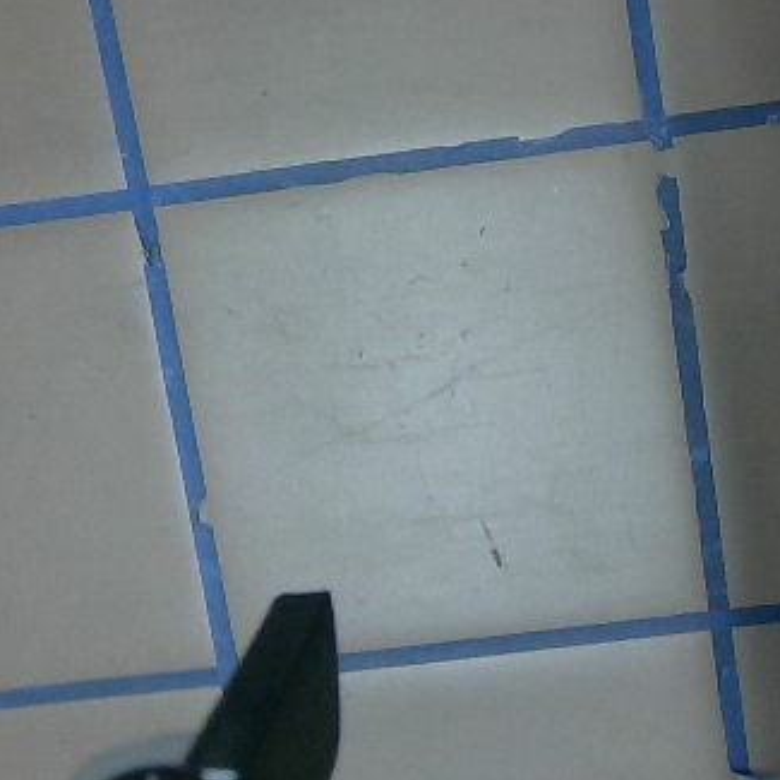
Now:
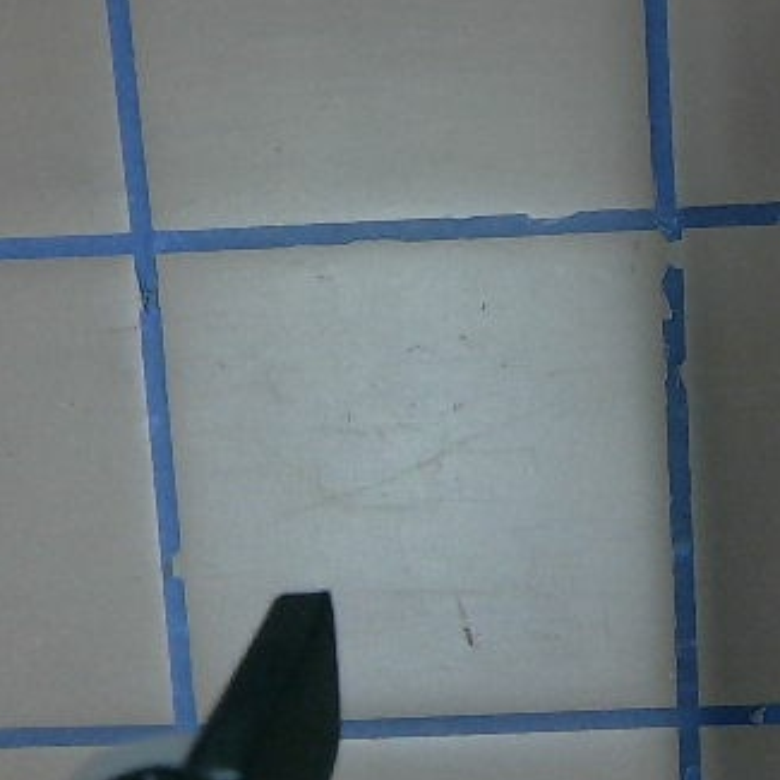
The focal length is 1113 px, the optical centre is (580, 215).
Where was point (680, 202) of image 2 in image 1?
[668, 111]
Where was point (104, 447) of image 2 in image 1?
[123, 403]
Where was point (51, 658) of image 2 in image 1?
[92, 613]
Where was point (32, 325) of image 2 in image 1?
[41, 288]
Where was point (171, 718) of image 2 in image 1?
[212, 662]
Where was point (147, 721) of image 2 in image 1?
[189, 667]
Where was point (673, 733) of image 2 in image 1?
[706, 636]
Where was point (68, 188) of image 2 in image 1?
[62, 150]
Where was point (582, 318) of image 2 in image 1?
[580, 235]
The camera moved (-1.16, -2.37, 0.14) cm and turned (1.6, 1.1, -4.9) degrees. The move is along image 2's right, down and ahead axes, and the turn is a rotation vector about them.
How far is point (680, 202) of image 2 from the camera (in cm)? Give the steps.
Match in image 1: (668, 111)
Lens distortion: small
With the camera's turn undone = (668, 111) rotated by (-1.6, -1.1, 4.9) degrees = (654, 149)
Parallax in y = 149 - 202 = -53 px
Pixels from centre = 149 - 215 = -66 px
Depth = (focal length * move down - pixels from centre * move ahead) / parallax = (1113 * (-2.37) - (-66) * 0.14) / (-53) = (-2637.81 - (-9.24)) / (-53) = -2628.57 / (-53) = 49.6 cm
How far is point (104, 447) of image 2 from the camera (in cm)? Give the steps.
Match in image 1: (123, 403)
Lens distortion: small
With the camera's turn undone = (123, 403) rotated by (-1.6, -1.1, 4.9) degrees = (80, 396)
Parallax in y = 396 - 447 = -51 px
Pixels from centre = 396 - 215 = 181 px
Depth = (focal length * move down - pixels from centre * move ahead) / parallax = (1113 * (-2.37) - 181 * 0.14) / (-51) = (-2637.81 - 25.34) / (-51) = -2663.15 / (-51) = 52.2 cm
